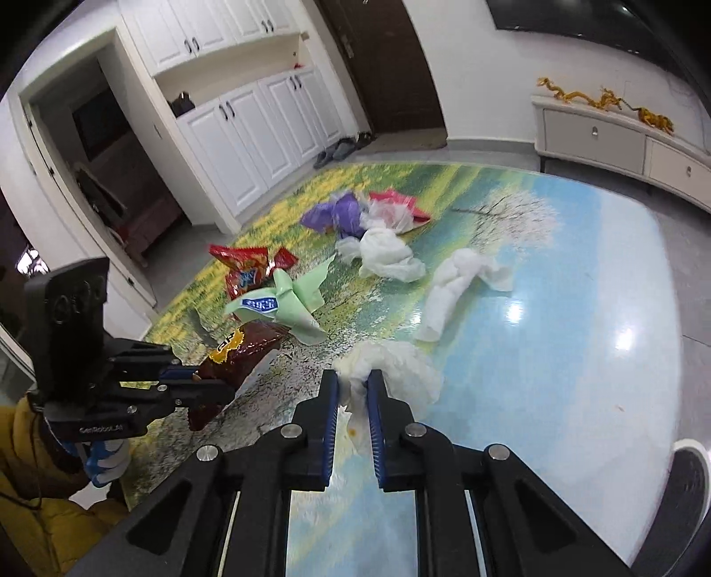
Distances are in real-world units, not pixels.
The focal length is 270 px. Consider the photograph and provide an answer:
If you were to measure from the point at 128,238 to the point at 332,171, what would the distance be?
309.0 centimetres

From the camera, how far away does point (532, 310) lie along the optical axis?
6.42 inches

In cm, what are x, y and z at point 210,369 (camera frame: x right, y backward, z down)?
(-9.4, -16.3, 4.0)

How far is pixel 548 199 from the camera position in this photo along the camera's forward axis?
0.743 ft

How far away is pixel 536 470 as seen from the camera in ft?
0.331

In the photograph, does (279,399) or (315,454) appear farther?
(279,399)

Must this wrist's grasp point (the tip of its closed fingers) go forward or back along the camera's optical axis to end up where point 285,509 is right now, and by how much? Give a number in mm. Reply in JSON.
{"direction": "back", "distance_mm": 75}

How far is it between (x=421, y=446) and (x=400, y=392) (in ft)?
0.174

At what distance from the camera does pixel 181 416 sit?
8.25 inches

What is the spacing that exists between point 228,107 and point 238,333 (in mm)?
1937

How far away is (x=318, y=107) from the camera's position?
6.213 ft

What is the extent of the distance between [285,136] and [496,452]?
2258mm

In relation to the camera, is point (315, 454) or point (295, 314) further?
point (295, 314)

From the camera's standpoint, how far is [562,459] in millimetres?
97

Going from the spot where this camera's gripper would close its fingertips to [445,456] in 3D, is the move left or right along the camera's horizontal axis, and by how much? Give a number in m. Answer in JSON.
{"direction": "right", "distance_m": 0.025}

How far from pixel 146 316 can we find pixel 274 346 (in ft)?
5.106

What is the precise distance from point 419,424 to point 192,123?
6.262ft

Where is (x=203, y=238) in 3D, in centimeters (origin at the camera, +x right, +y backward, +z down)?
(-123.9, -199.6, -59.8)

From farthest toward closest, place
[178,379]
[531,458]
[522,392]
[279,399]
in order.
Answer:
[279,399] → [178,379] → [522,392] → [531,458]

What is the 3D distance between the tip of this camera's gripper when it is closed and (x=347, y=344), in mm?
75

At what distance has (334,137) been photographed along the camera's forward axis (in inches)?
84.59

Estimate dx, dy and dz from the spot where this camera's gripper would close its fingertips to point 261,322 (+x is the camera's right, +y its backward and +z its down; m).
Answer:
(-0.062, -0.050, -0.027)

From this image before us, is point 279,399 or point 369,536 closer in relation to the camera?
point 369,536

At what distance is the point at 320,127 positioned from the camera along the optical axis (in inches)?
78.48

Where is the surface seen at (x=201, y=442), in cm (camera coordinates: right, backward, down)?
(-12.5, -18.5, 11.1)

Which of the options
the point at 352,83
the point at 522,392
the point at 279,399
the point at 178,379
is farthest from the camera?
the point at 352,83

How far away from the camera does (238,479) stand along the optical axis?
0.062 meters
